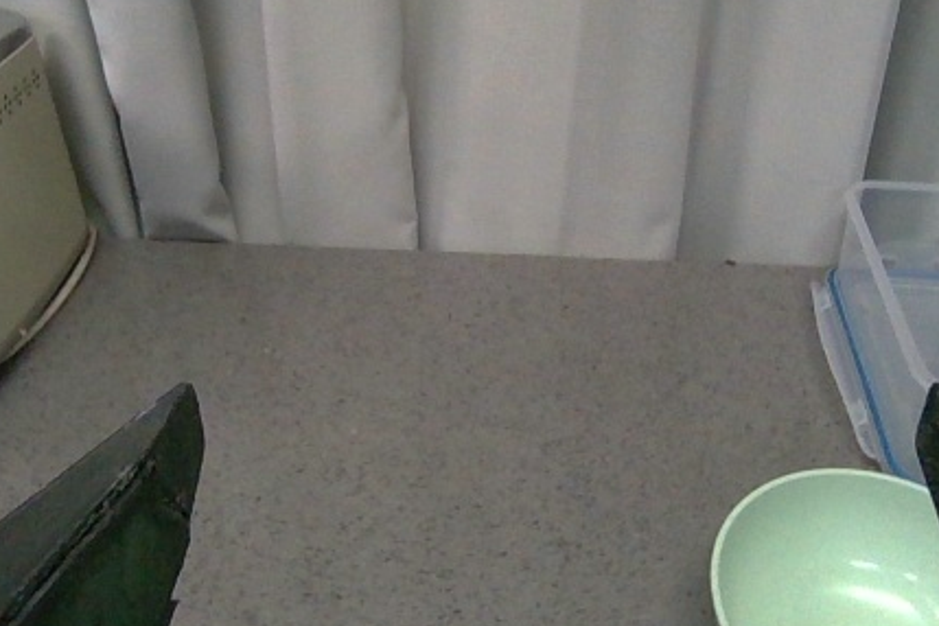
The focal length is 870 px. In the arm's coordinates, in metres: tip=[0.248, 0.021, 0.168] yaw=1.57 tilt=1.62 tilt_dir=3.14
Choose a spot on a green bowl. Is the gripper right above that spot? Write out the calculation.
Green bowl: at (848, 624)
Spot straight below the gripper: below the image
Offset right in the image ≈ 0.151 m
Offset up in the image ≈ 0.176 m
Image right, in the arm's axes = (cos(yaw), sin(yaw)) = (cos(1.57), sin(1.57)) = (0.001, 1.000)
Image up, in the arm's axes = (-sin(yaw), cos(yaw)) = (-1.000, 0.001)
Move = offset right · image right + offset up · image up = 0.151 · (0.001, 1.000) + 0.176 · (-1.000, 0.001) = (-0.176, 0.151) m
Target = tip + move = (0.248, 0.021) + (-0.176, 0.151) = (0.072, 0.172) m
Distance to move = √((-0.176)² + 0.151²) = 0.232 m
Lined up (within 0.02 m)? 0.232 ≥ 0.02, so no
